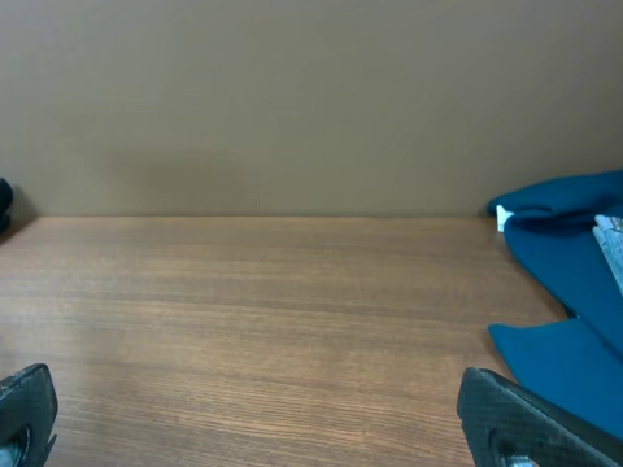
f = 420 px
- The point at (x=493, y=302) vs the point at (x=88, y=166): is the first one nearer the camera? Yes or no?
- yes
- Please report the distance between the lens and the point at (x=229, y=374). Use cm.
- The distance from the camera to the point at (x=229, y=374) is 35.0 cm.
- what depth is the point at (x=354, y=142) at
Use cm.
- The camera sees the point at (x=354, y=142) at a depth of 57.9 cm.
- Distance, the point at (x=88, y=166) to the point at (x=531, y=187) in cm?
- Measured point to point, the point at (x=88, y=166) and the point at (x=531, y=187) are 63.8 cm apart.
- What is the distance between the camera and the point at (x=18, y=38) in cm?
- The z-distance from the camera to the point at (x=18, y=38) is 54.2 cm.
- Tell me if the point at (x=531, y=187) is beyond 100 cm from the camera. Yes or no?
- no
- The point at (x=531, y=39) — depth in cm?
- The point at (x=531, y=39) sits 50.0 cm from the camera.
